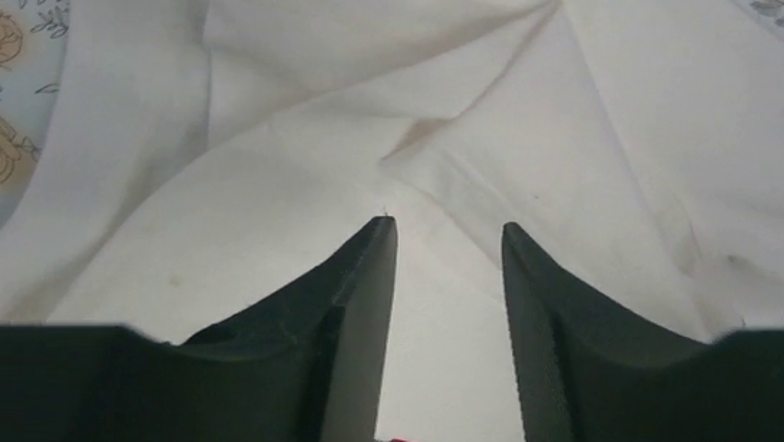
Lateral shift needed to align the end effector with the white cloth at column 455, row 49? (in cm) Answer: 0.3 centimeters right
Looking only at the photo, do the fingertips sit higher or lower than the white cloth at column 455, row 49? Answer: lower
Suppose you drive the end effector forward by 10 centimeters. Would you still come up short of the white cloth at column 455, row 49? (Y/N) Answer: N
